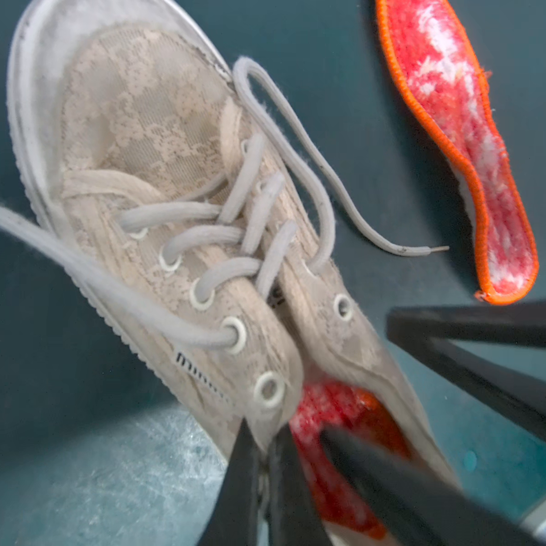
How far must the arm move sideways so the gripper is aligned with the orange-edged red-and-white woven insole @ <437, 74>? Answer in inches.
5 in right
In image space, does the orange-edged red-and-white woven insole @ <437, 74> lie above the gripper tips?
yes
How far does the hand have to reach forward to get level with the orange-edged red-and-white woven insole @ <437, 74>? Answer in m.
0.17 m
